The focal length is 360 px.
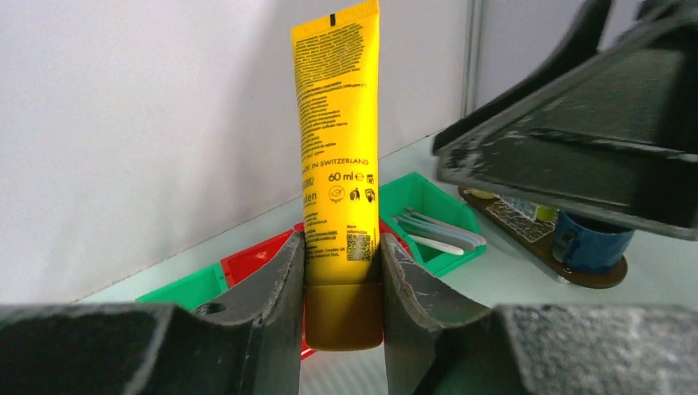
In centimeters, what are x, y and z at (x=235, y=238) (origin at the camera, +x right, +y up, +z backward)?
(-22.7, -7.9, -69.4)

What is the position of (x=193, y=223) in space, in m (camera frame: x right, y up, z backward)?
(-0.302, -0.049, -0.675)

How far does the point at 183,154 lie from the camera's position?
60.6 centimetres

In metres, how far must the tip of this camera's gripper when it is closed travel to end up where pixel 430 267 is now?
0.389

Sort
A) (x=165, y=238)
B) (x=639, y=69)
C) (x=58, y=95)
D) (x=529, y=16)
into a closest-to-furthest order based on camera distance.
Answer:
1. (x=639, y=69)
2. (x=58, y=95)
3. (x=165, y=238)
4. (x=529, y=16)

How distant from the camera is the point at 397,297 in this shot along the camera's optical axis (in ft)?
0.306

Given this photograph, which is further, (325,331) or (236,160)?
(236,160)

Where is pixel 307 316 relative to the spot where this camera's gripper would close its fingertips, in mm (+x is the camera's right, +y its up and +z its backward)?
(-15, -24, 20)

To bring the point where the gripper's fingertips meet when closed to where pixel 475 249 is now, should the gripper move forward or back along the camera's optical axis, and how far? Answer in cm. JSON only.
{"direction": "forward", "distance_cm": 38.3}

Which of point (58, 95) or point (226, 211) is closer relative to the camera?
point (58, 95)

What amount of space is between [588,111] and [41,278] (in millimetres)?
761

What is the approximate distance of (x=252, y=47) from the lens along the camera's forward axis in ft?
1.921

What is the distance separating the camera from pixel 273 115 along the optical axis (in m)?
0.662

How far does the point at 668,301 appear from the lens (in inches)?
18.60

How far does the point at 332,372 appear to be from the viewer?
45.6cm

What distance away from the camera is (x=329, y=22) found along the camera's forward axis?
16.6 cm

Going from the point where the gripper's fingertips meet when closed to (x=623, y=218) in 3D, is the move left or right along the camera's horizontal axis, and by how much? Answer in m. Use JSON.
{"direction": "right", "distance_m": 0.092}

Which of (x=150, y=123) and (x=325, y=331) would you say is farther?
(x=150, y=123)

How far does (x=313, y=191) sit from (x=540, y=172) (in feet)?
0.273

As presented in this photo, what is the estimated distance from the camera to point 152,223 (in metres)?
0.632

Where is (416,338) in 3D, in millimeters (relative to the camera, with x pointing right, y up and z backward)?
(13, -28, -71)

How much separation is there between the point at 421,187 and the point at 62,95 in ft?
1.813

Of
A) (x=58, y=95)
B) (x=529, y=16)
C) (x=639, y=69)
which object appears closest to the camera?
(x=639, y=69)

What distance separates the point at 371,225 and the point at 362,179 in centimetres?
1.8

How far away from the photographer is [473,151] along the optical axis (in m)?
0.129

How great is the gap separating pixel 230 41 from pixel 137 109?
6.96 inches
